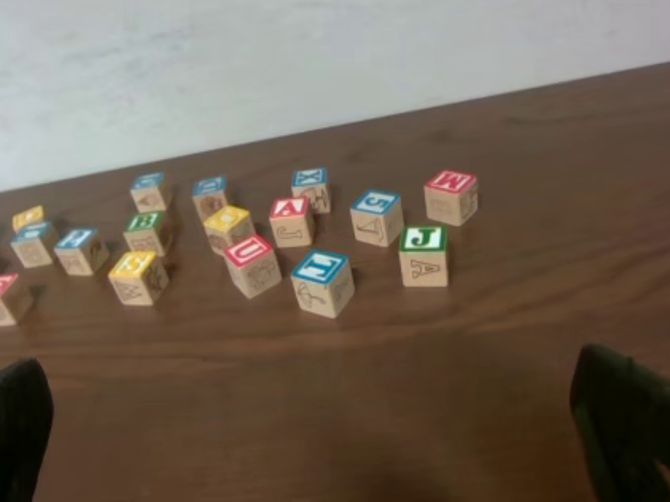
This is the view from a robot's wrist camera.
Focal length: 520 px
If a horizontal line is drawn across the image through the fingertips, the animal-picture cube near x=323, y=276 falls above it.
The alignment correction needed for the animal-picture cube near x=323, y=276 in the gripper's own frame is 0.015 m to the right and 0.107 m down.
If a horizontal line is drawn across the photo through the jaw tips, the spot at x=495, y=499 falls below it.
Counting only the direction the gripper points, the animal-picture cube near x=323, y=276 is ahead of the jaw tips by 0.218 m.
